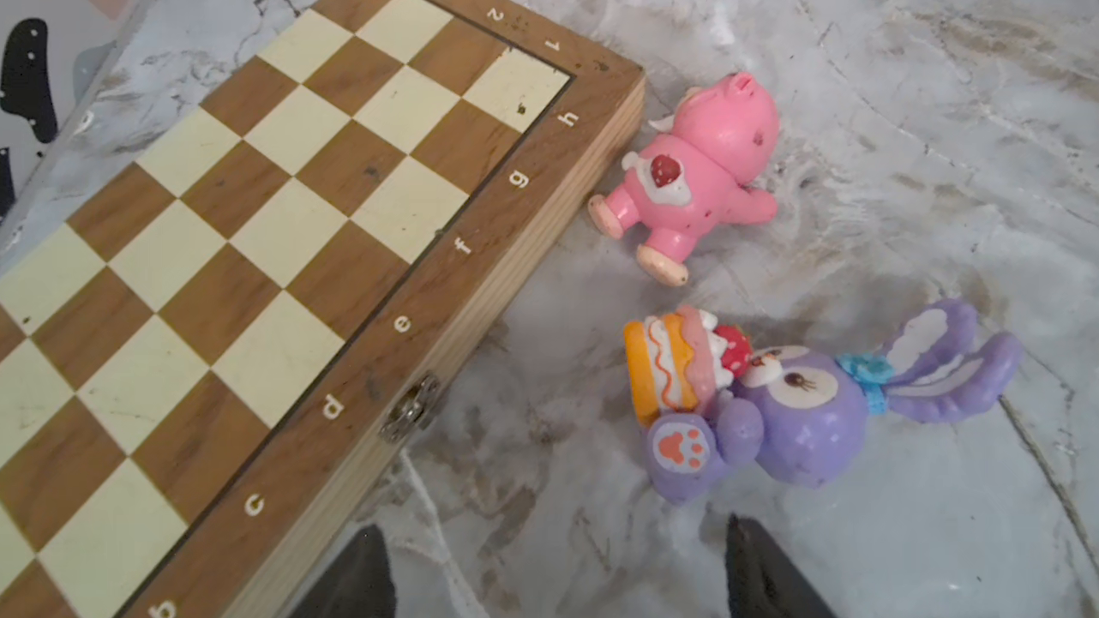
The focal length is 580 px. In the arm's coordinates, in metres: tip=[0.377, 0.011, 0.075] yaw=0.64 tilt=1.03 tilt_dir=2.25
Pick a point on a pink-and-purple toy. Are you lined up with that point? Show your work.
Pink-and-purple toy: pixel (685, 193)
Spot straight below the gripper: (578, 575)
Offset right in the picture ~ 0.034 m
Offset up in the picture ~ 0.089 m
Picture right, in the arm's axes = (cos(yaw), sin(yaw)) = (cos(0.64), sin(0.64)) = (0.802, 0.597)
Picture up, in the arm's axes = (-sin(yaw), cos(yaw)) = (-0.597, 0.802)
Move = offset right * picture right + offset up * picture up = 0.034 * (0.802, 0.597) + 0.089 * (-0.597, 0.802) = (-0.026, 0.092) m
New position = tip + move = (0.377, 0.011) + (-0.026, 0.092) = (0.351, 0.103) m
Length of the move = sqrt((-0.026)**2 + 0.092**2) = 0.096 m
Lined up (within 0.02 m)? 0.096 >= 0.02, so no
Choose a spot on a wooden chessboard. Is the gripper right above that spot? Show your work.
Wooden chessboard: pixel (39, 539)
Spot straight below the gripper: (578, 575)
Offset right in the picture ~ -0.125 m
Offset up in the picture ~ 0.006 m
Picture right, in the arm's axes = (cos(yaw), sin(yaw)) = (cos(0.64), sin(0.64)) = (0.802, 0.597)
Picture up, in the arm's axes = (-sin(yaw), cos(yaw)) = (-0.597, 0.802)
Move = offset right * picture right + offset up * picture up = -0.125 * (0.802, 0.597) + 0.006 * (-0.597, 0.802) = (-0.104, -0.070) m
New position = tip + move = (0.377, 0.011) + (-0.104, -0.070) = (0.273, -0.059) m
Length of the move = sqrt((-0.104)**2 + (-0.070)**2) = 0.125 m
Lined up (within 0.02 m)? 0.125 >= 0.02, so no
